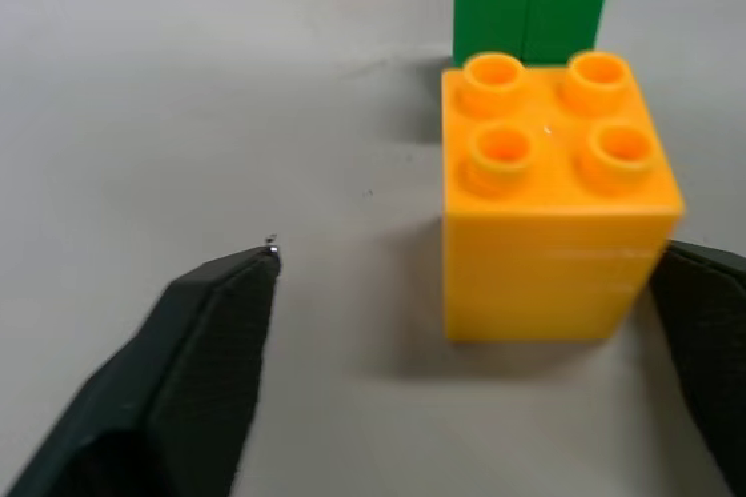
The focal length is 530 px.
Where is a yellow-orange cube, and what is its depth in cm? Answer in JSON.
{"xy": [565, 205], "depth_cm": 6.8}
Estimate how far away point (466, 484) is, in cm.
8.5
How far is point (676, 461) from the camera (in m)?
0.08
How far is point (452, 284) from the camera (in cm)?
8.0
